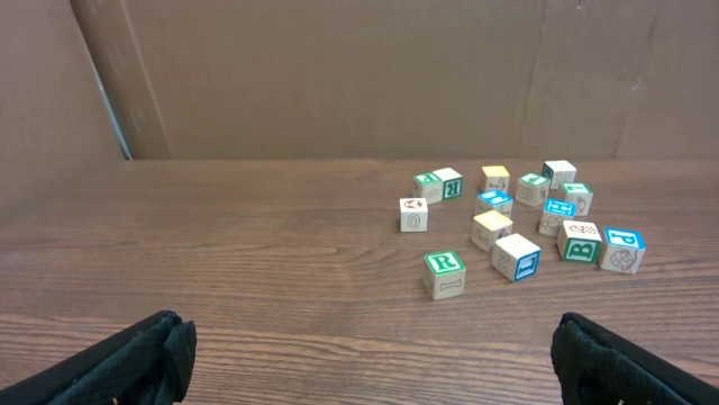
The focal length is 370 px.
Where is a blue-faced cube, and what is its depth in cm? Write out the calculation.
Location: (560, 209)
Edge pixels: (552, 235), (561, 202)
Size in pixels = sqrt((561 - 552)^2 + (235 - 202)^2) = 34 px
Real size: about 3.8 cm
Depth = focal length * real size / size in pixels = 370 * 3.8 / 34 = 41.4 cm
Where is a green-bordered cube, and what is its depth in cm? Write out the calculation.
Location: (445, 271)
Edge pixels: (440, 252), (448, 297)
Size in pixels = sqrt((448 - 440)^2 + (297 - 252)^2) = 46 px
Real size: about 4.0 cm
Depth = focal length * real size / size in pixels = 370 * 4.0 / 46 = 32.2 cm
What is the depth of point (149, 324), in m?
0.083
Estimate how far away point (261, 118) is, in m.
0.635
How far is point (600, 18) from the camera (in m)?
0.483
